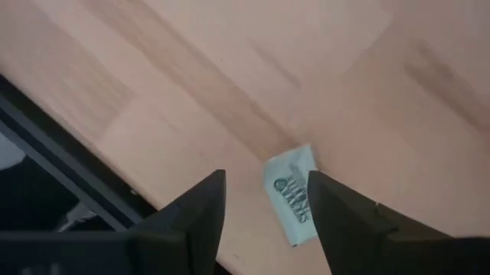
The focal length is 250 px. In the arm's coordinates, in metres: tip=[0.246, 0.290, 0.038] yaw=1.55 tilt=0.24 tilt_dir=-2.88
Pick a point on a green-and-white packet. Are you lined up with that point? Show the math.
Green-and-white packet: pixel (294, 193)
Spot straight below the gripper: (266, 153)
Gap right in the image ≈ 0.019 m
Gap up in the image ≈ -0.026 m
Image right, in the arm's axes = (cos(yaw), sin(yaw)) = (cos(1.55), sin(1.55)) = (0.021, 1.000)
Image up, in the arm's axes = (-sin(yaw), cos(yaw)) = (-1.000, 0.021)
Move = gap right · image right + gap up · image up = 0.019 · (0.021, 1.000) + (-0.026) · (-1.000, 0.021) = (0.026, 0.018) m
Goal = tip + move = (0.246, 0.290) + (0.026, 0.018) = (0.272, 0.308) m
Length of the move = √(0.026² + 0.018²) = 0.032 m
Lined up (within 0.02 m)? 0.032 ≥ 0.02, so no
